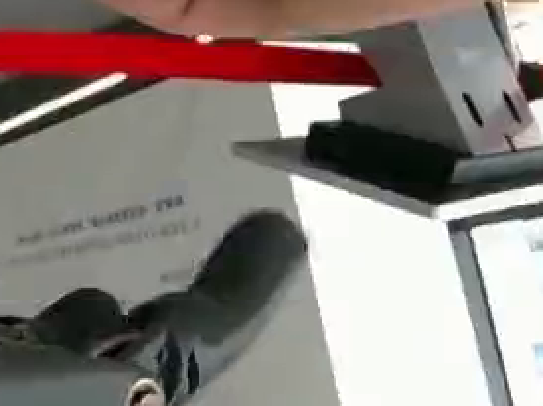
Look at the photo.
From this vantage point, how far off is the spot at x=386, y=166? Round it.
Somewhere near 114 cm.

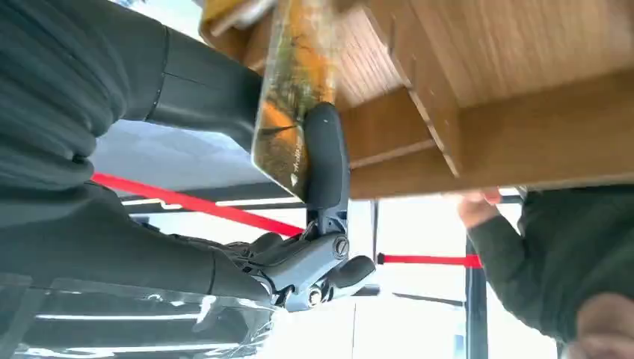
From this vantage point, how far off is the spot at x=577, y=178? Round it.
Somewhere near 18 cm.

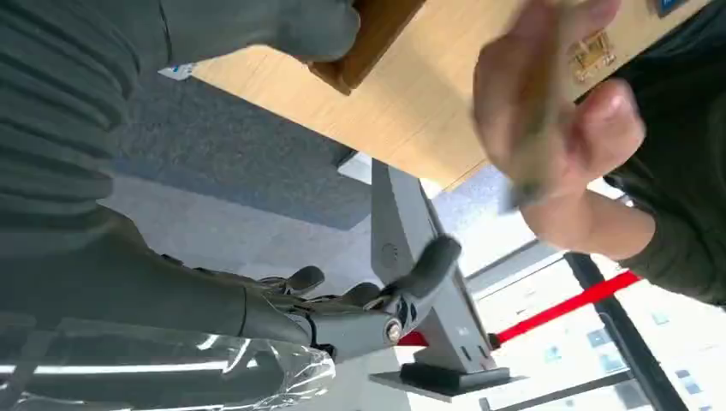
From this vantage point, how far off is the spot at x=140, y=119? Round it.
Somewhere near 127 cm.

